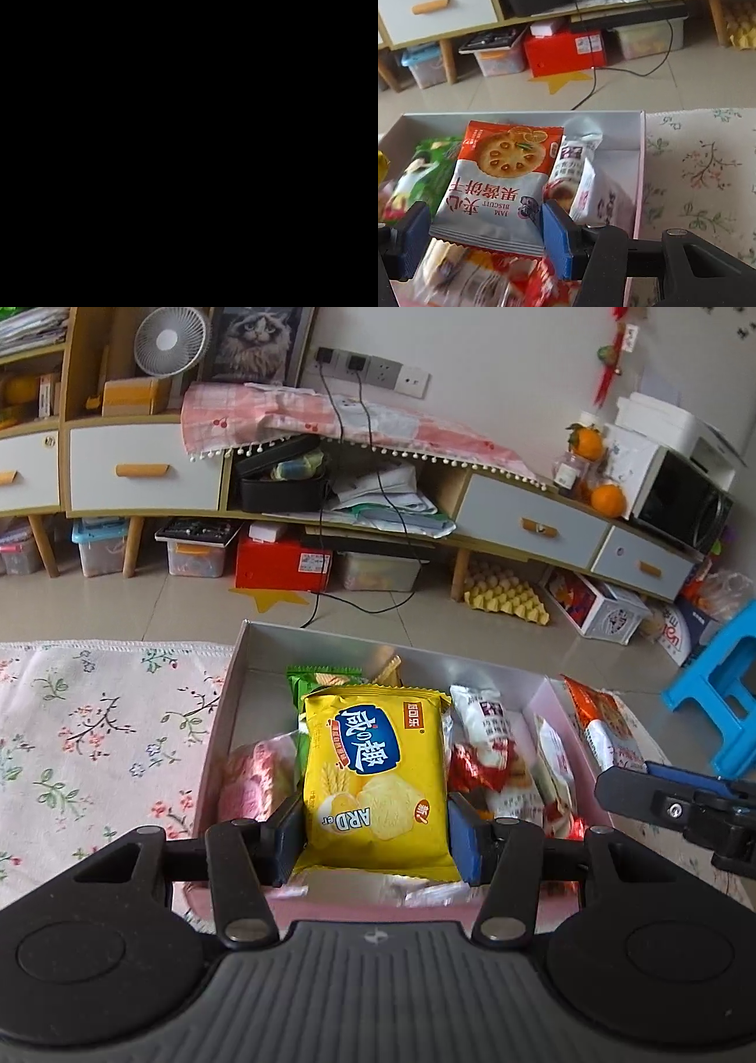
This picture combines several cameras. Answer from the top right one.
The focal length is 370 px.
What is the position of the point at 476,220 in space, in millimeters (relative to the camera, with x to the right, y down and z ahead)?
(-32, 24, 131)

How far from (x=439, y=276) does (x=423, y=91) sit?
105.3 centimetres

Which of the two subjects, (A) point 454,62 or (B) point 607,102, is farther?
(A) point 454,62

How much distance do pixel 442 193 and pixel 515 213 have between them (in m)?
0.16

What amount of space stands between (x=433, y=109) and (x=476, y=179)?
101.1 centimetres

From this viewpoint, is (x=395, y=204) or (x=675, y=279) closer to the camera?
(x=675, y=279)

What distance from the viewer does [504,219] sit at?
0.434ft

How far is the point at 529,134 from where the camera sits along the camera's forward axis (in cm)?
15.7

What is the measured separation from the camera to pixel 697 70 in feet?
3.13

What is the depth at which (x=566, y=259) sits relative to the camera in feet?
0.30

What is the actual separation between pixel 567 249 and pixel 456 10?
3.278 ft

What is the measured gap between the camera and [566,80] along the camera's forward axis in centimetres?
103.8

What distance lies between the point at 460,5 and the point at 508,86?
27.7cm

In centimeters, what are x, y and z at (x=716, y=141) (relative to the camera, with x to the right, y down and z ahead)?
(13.8, -0.8, 32.3)

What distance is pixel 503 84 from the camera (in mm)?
1094

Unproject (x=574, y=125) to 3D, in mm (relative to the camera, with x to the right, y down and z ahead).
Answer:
(7, -24, 333)

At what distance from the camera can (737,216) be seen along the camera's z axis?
0.26 m

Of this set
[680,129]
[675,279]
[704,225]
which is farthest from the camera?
[680,129]

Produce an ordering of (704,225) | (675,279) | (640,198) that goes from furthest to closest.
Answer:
(704,225), (640,198), (675,279)

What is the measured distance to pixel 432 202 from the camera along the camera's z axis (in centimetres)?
26.7

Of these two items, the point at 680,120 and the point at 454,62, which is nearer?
the point at 680,120

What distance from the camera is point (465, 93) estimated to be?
1100 millimetres

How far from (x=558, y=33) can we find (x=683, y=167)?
777 millimetres
